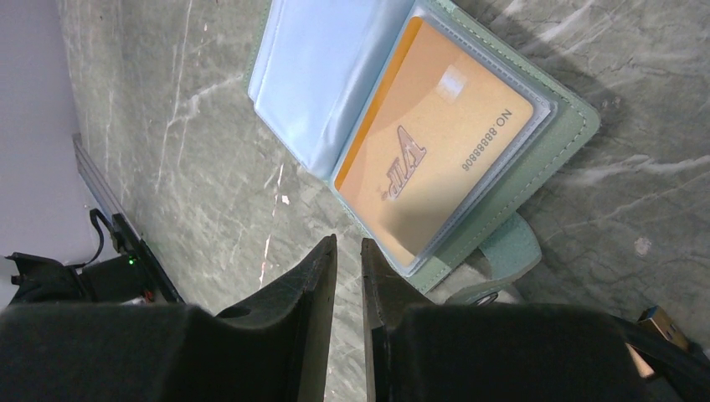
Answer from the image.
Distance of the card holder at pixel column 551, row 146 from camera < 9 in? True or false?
true

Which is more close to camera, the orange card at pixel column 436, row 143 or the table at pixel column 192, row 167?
orange card

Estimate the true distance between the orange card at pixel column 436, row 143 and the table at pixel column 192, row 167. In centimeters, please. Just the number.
25.3

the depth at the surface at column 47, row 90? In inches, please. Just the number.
21.5

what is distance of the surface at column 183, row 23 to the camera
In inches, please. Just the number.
10.2

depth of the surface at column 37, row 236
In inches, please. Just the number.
26.2

